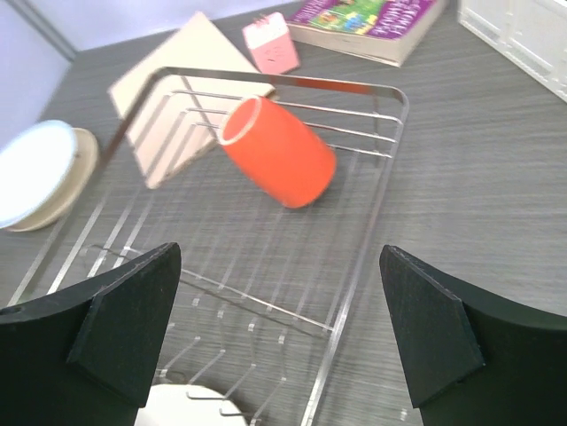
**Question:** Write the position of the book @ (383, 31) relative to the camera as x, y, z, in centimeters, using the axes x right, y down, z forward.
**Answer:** (12.9, -23.7, 45.1)

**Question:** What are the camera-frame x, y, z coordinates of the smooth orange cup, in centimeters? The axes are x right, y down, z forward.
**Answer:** (0.0, -5.1, 32.3)

